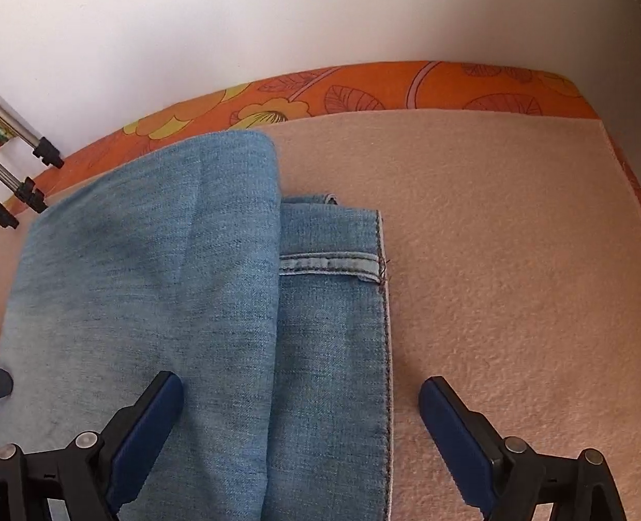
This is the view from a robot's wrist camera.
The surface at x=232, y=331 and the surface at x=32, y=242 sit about 19.5cm from each other.
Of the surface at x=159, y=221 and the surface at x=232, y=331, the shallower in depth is the surface at x=232, y=331.
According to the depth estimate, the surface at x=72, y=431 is 10.1cm from the camera.
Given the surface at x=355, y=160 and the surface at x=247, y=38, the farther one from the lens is the surface at x=247, y=38.
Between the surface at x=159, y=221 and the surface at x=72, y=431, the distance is 11.2cm.
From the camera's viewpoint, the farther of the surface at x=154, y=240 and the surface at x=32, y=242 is the surface at x=32, y=242.
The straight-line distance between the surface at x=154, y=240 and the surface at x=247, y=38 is 20.4cm.
